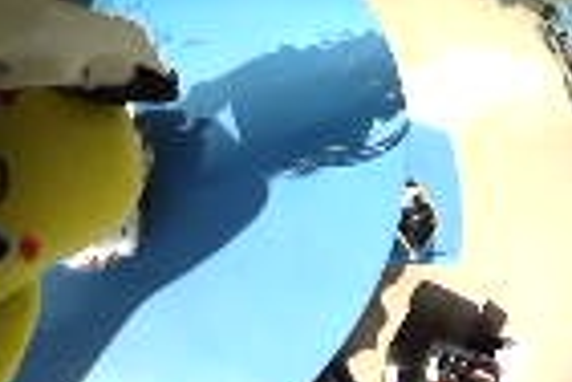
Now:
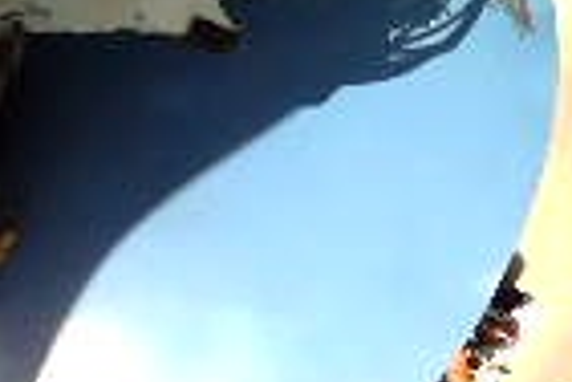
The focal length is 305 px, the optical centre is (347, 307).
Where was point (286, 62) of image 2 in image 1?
[246, 180]
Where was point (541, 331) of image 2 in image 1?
[541, 381]
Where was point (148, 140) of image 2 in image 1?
[197, 209]
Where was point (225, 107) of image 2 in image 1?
[224, 198]
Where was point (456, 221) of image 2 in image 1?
[337, 241]
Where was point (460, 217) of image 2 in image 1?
[339, 239]
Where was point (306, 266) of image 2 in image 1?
[257, 259]
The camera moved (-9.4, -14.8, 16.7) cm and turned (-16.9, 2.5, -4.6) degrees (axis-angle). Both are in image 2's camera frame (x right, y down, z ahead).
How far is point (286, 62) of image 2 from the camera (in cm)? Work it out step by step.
Match in image 1: (246, 180)
Lens distortion: too large to triangulate
Depth by eye ~ 11.4 cm
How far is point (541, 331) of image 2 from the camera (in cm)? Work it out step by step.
Match in image 1: (541, 381)
Lens distortion: too large to triangulate
Depth by eye ~ 218.9 cm
